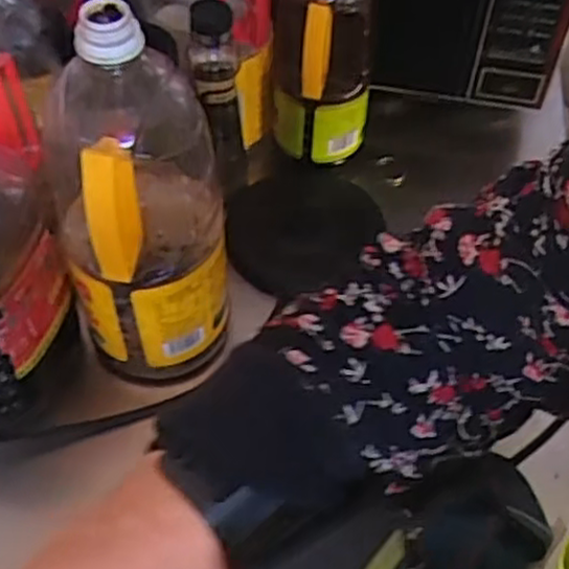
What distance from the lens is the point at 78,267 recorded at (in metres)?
0.540

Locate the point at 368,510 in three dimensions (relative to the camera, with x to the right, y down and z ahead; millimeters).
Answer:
(32, 85, 287)

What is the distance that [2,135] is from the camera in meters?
0.533

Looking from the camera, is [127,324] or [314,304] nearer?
[314,304]

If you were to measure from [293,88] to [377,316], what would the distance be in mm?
491

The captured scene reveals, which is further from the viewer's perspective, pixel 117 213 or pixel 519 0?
pixel 519 0

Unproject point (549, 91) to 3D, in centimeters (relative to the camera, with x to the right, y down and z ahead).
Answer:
(27.5, -20.0, 79.5)

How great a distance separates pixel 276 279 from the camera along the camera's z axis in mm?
695

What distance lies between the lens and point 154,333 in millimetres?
567

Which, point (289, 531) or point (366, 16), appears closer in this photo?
point (289, 531)

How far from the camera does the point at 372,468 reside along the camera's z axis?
11.64 inches

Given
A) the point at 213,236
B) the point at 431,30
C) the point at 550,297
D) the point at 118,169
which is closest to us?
the point at 550,297

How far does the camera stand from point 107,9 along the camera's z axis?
42.5 centimetres

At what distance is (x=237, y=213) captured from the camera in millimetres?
691

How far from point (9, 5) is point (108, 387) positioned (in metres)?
0.306

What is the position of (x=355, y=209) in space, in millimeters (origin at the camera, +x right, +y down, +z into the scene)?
(69, -72, 746)

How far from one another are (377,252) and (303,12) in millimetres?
405

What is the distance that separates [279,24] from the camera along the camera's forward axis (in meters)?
0.671

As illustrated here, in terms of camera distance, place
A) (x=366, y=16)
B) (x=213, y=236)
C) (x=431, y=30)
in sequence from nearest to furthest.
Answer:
(x=213, y=236) < (x=366, y=16) < (x=431, y=30)

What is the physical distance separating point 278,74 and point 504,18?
0.223 metres

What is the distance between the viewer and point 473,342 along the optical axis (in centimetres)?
28.6

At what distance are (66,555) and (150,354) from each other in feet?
1.123

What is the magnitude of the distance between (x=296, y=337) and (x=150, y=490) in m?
0.077
